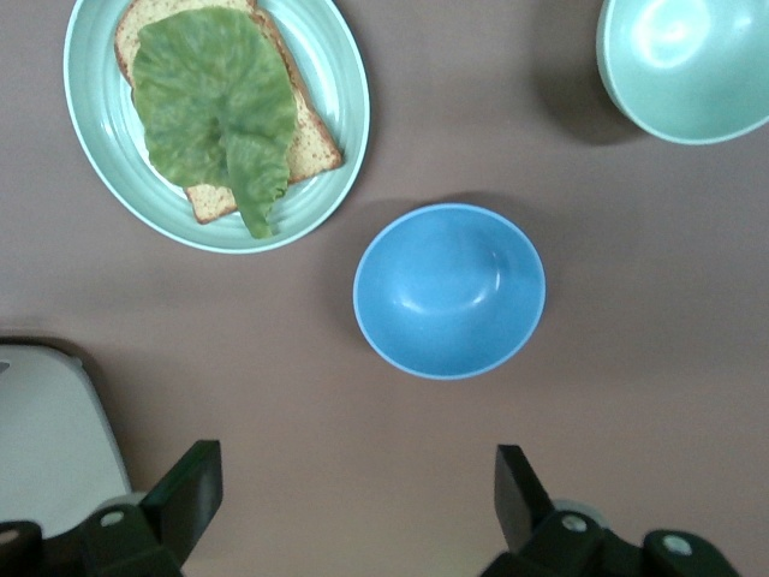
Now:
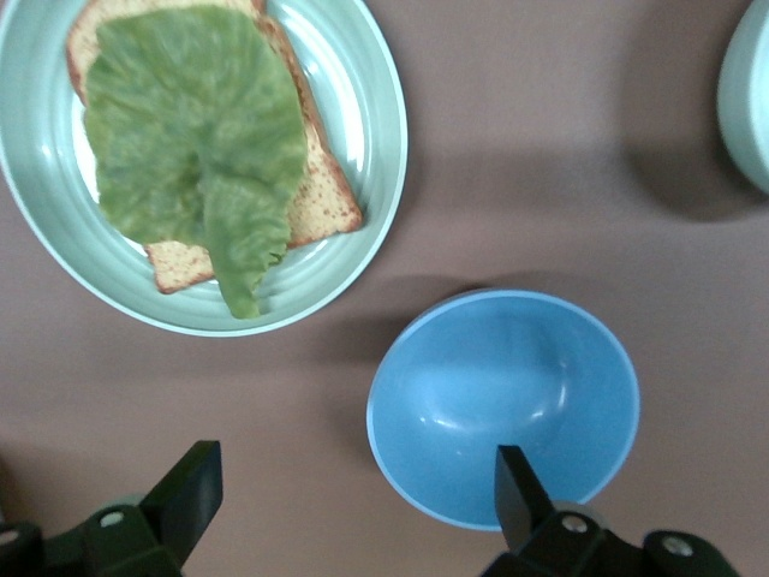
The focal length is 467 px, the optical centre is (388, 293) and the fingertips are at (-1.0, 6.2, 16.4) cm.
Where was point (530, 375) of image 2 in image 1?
[470, 270]
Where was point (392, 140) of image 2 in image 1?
[358, 97]
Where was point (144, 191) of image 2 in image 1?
[181, 149]
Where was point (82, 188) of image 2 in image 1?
[133, 149]
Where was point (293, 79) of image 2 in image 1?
[282, 58]
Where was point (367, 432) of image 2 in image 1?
[355, 314]
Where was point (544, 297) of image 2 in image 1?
[477, 209]
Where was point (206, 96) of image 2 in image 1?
[219, 74]
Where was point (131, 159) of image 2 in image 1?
[169, 125]
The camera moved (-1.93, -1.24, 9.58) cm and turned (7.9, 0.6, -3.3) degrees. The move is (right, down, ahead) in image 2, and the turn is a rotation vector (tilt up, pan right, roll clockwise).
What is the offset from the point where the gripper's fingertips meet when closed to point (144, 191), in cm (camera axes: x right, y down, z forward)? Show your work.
Match in image 1: (181, 149)
Lens distortion: small
Without the rotation = (181, 149) rotated by (-7.9, -0.6, 3.3) degrees = (189, 205)
Parallax in x = 189 - 144 = 45 px
Pixels from centre = 189 - 388 = -199 px
Depth = (focal length * move right - pixels from centre * move ahead) / parallax = (467 * (-1.93) - (-199) * 9.58) / 45 = (-901.31 - (-1906.42)) / 45 = 1005.11 / 45 = 22.3 cm
Right of the camera = (x - centre x) * depth / focal length = (144 - 388) * 22.3 / 467 = -11.7 cm
Down from the camera = (y - centre y) * depth / focal length = (191 - 293) * 22.3 / 467 = -4.9 cm
From the fingertips = (right, down, depth) - fingertips = (-11.7, -4.9, 22.3) - (-1.0, 6.2, 16.4) = (-10.7, -11.1, 5.9) cm
Between the fingers? no
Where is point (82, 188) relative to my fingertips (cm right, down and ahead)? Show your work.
Match in image 1: (133, 149)
Lens distortion: small
Without the rotation = (133, 149) rotated by (-7.9, -0.6, 3.3) degrees = (142, 202)
Parallax in x = 142 - 82 = 60 px
Pixels from centre = 142 - 388 = -246 px
Depth = (focal length * move right - pixels from centre * move ahead) / parallax = (467 * (-1.93) - (-246) * 9.58) / 60 = (-901.31 - (-2356.68)) / 60 = 1455.37 / 60 = 24.3 cm
Right of the camera ≈ -16.1 cm
Down from the camera ≈ -5.6 cm
From the fingertips = (right, down, depth) - fingertips = (-16.1, -5.6, 24.3) - (-1.0, 6.2, 16.4) = (-15.1, -11.8, 7.9) cm
Between the fingers? no
